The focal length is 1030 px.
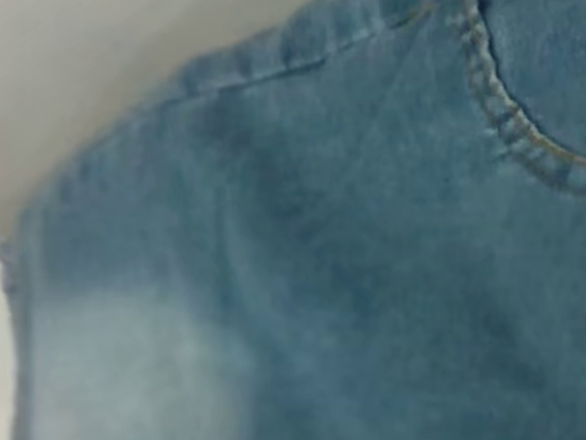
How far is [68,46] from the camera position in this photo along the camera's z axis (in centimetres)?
55.8

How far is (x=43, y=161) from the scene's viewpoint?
696mm

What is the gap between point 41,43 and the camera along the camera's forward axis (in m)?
0.56

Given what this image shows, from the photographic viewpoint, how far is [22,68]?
58.1cm

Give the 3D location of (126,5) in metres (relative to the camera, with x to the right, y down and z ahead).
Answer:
(-0.080, -0.104, 0.522)

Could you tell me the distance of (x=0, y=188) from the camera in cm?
73.8

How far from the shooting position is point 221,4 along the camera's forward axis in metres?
0.52

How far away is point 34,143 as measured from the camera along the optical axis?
2.200 ft

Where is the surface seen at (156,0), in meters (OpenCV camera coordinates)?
(-0.065, -0.106, 0.519)

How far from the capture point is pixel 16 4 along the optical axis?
520mm

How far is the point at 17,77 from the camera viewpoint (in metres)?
0.59
